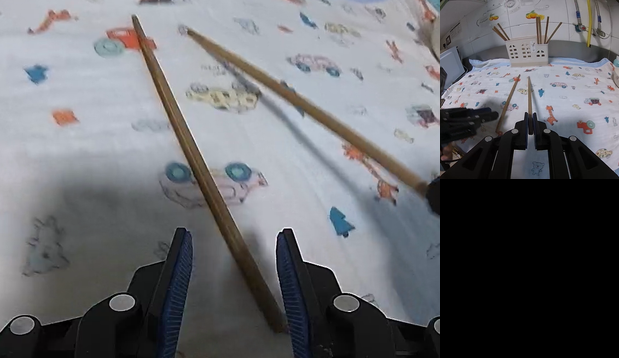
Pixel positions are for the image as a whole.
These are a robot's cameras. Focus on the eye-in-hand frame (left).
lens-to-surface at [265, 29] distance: 0.288 m.
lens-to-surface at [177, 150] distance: 0.177 m.
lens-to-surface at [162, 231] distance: 0.148 m.
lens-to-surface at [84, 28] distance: 0.220 m.
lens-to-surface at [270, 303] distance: 0.139 m.
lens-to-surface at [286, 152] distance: 0.198 m.
